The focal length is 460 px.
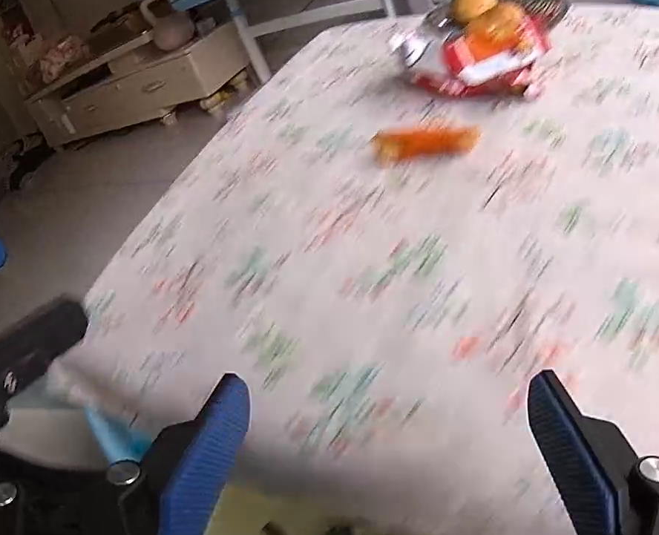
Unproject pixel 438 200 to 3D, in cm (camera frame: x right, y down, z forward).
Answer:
(6.1, -3.8, 25.3)

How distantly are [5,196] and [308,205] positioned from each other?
3.16 metres

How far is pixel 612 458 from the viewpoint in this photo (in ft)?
0.22

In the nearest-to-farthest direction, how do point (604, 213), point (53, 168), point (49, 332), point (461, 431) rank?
point (49, 332) → point (461, 431) → point (604, 213) → point (53, 168)

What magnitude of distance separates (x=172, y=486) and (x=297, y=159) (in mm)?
293

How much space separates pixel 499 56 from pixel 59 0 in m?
2.82

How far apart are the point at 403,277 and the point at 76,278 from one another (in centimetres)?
137.1

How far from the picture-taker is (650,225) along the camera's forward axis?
182mm

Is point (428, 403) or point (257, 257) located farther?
point (257, 257)

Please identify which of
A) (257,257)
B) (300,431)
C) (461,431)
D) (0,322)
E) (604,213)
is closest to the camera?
(461,431)

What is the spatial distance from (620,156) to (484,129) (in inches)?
3.78

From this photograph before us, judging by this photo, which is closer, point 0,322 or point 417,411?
point 417,411

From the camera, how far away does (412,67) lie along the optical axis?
336mm

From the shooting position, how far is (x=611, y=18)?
35.7 cm

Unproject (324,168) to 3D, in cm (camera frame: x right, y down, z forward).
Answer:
(-0.4, -6.9, 31.5)

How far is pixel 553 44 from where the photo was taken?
0.35 metres

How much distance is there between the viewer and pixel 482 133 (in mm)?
285

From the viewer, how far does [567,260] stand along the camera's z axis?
0.19 metres

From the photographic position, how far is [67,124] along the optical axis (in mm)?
2215

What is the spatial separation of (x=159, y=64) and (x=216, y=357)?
171.2 centimetres

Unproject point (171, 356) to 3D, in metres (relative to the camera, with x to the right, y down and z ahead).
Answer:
(-0.087, 0.048, 0.236)

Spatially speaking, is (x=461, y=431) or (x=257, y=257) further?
(x=257, y=257)

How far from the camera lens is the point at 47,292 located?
134.1 cm
